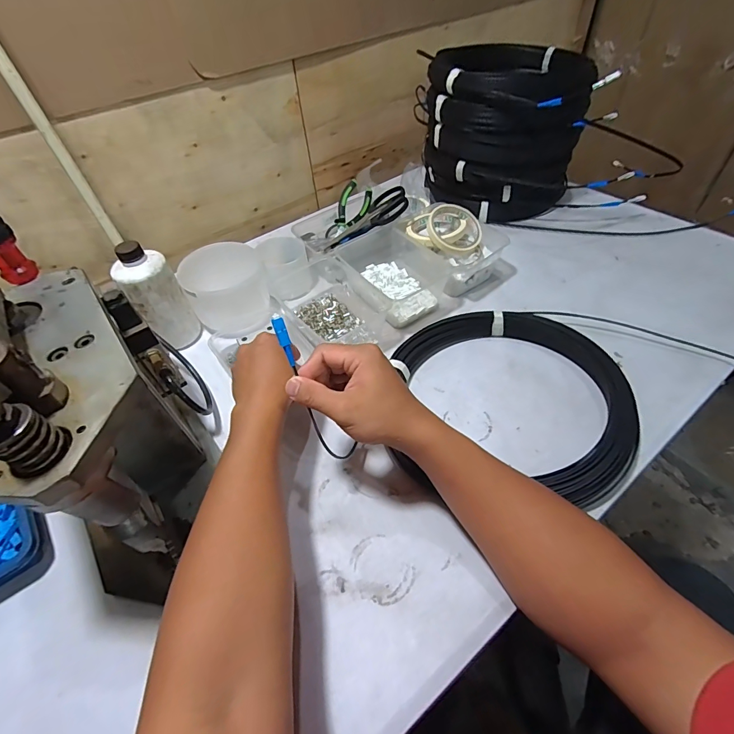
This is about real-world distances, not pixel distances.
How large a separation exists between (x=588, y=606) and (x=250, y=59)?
3.081 ft

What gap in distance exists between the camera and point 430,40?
89.7 centimetres

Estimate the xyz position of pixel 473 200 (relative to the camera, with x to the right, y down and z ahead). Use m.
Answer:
(0.203, -0.319, 0.737)

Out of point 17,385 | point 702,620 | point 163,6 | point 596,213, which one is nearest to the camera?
point 17,385

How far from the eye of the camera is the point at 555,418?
0.468 m

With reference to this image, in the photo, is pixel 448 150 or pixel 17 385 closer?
pixel 17 385

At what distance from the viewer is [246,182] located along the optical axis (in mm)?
847

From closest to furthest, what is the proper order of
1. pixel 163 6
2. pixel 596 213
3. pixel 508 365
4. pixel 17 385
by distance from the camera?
pixel 17 385
pixel 508 365
pixel 163 6
pixel 596 213

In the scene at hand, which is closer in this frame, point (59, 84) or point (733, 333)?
point (733, 333)

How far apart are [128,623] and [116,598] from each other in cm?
2.8

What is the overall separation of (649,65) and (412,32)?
0.698 meters

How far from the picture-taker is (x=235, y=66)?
0.704m

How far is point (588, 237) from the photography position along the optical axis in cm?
71.2

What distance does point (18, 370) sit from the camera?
239 millimetres

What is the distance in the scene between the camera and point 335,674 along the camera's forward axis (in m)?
0.325

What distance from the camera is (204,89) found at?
2.289 feet

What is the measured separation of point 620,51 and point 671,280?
934 millimetres

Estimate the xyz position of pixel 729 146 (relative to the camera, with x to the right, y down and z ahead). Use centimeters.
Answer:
(94.2, -57.2, 100.3)

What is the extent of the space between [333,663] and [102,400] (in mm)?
284

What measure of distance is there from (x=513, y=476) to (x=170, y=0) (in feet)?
2.723

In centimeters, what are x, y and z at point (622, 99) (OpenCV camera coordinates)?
(75.8, -79.3, 114.7)

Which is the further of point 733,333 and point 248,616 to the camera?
point 733,333

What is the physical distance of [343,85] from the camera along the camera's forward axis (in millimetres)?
849
